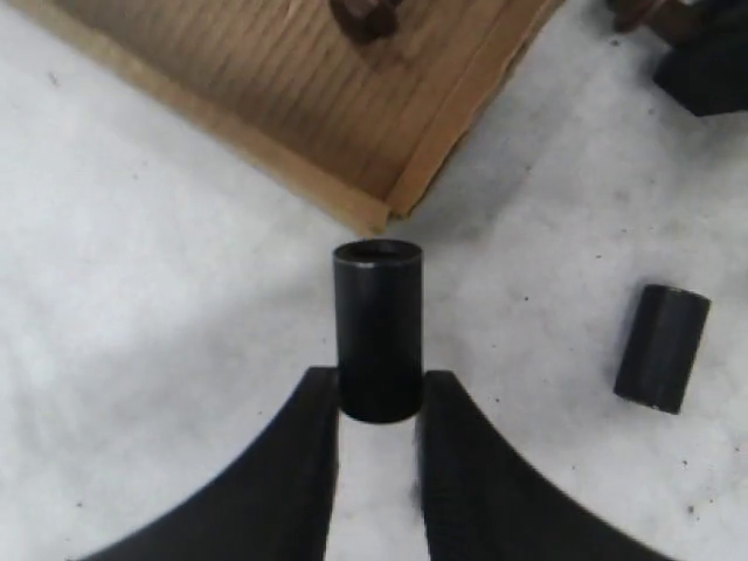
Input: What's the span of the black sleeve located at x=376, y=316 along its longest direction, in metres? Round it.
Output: 0.04 metres
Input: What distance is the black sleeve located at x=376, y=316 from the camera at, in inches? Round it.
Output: 4 inches
